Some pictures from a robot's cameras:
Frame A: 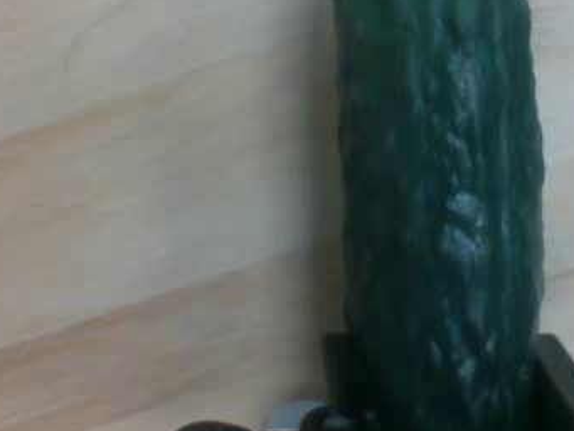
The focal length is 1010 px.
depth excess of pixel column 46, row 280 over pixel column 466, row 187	78 millimetres
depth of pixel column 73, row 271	237 millimetres
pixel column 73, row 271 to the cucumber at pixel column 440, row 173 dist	109 millimetres
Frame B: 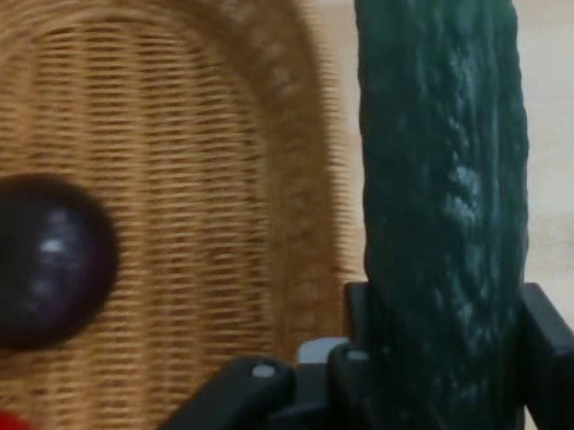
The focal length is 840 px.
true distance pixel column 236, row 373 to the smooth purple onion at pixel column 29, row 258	245 millimetres
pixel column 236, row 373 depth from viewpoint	136 millimetres
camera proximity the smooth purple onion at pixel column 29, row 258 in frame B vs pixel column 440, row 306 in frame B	pixel column 440, row 306 in frame B
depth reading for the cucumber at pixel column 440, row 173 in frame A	160 millimetres
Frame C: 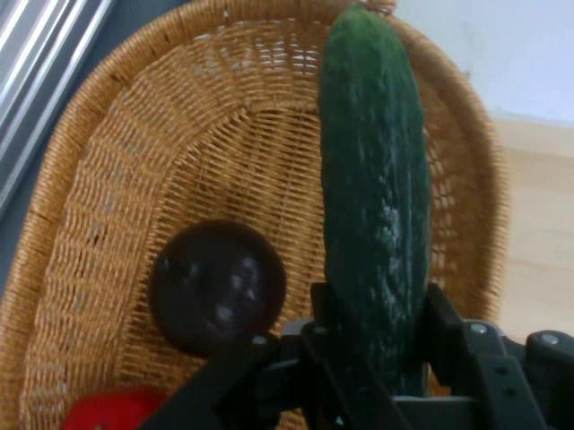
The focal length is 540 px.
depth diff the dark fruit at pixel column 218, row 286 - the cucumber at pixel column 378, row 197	140 millimetres
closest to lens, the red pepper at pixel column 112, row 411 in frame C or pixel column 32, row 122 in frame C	the red pepper at pixel column 112, row 411 in frame C
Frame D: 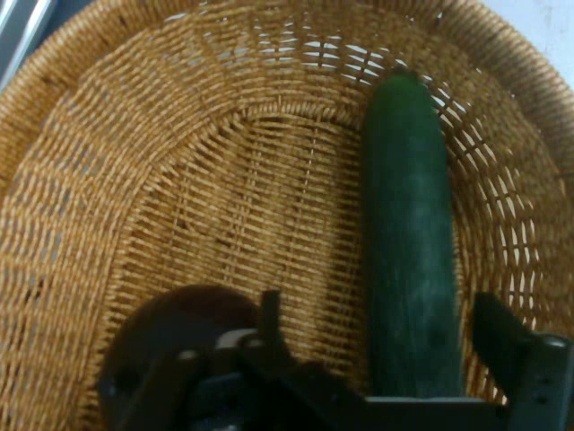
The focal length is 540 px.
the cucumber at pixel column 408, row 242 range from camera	229 millimetres
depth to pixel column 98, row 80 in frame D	249 millimetres
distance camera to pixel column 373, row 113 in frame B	159 millimetres
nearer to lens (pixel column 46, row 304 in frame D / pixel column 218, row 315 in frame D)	pixel column 218, row 315 in frame D
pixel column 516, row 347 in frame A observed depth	161 millimetres
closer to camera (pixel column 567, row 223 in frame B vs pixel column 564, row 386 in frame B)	pixel column 564, row 386 in frame B
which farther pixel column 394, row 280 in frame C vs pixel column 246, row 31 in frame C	pixel column 246, row 31 in frame C
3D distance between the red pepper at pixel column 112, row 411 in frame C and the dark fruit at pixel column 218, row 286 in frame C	83 millimetres
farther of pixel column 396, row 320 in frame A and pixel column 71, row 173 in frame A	pixel column 71, row 173 in frame A
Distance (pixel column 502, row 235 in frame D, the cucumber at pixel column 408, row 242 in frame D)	48 millimetres
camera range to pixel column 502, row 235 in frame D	244 millimetres
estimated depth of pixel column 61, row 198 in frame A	239 millimetres
